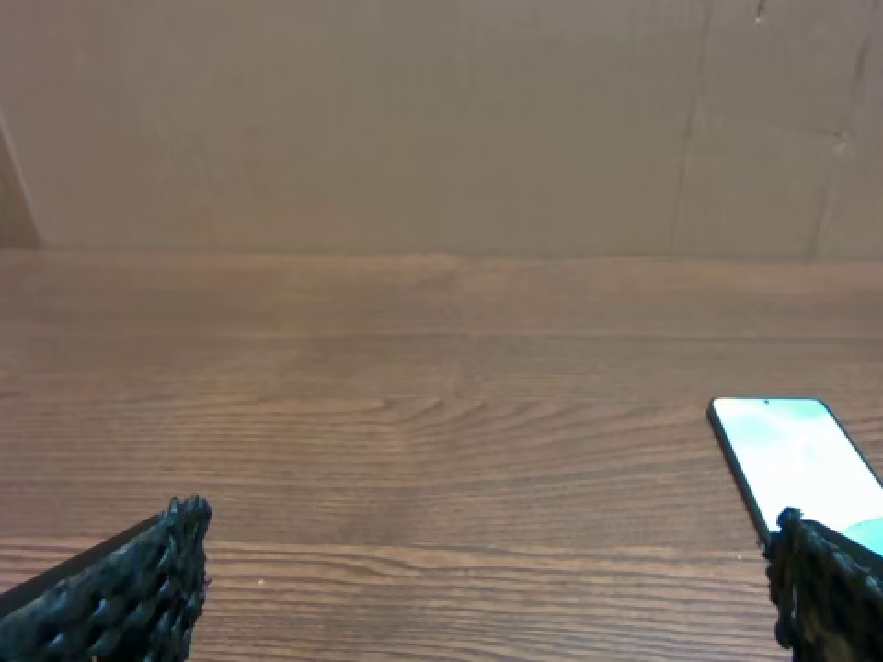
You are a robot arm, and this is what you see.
Question: If the end effector travels 30 cm straight along where it's pointed, does it stop short of the phone?
Answer: no

Question: The phone, left or right of the fingertips, and how much? Use a full sentence.
Answer: For the fingers to line up with the phone, the hand should shift 17.4 cm right.

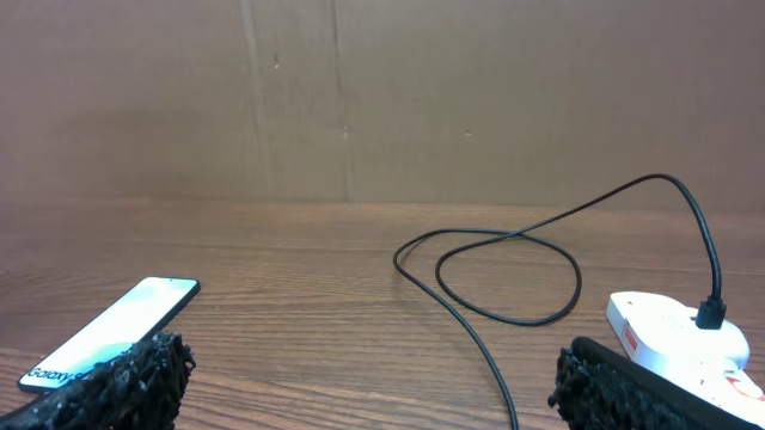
Question: If the end effector travels 20 cm straight along where it's pointed, does it stop short of the phone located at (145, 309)?
Answer: yes

Question: The phone, left or right of the fingertips, and how much? Use a full sentence.
Answer: For the fingers to line up with the phone, the hand should shift 24.6 cm left.

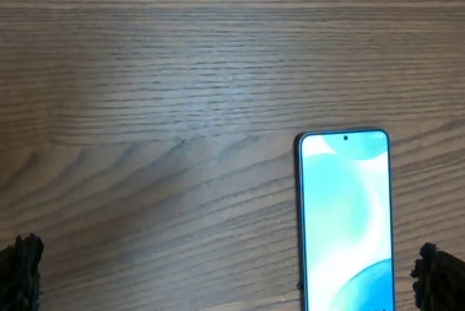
Question: If the end effector travels 40 cm straight along where it's pointed, does it stop short of the phone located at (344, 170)?
Answer: no

Question: The phone, left or right of the fingertips, and how much? Use a full sentence.
Answer: For the fingers to line up with the phone, the hand should shift 8.4 cm right.

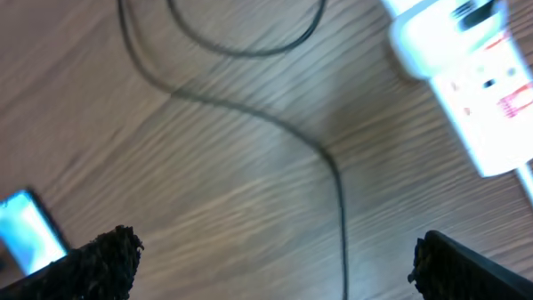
Question: If the end effector travels 10 cm straight along where it's pointed, does it stop short of the phone?
Answer: yes

Question: The phone, left or right of the fingertips, and how much? Use a full sentence.
Answer: For the fingers to line up with the phone, the hand should shift 30.5 cm left.

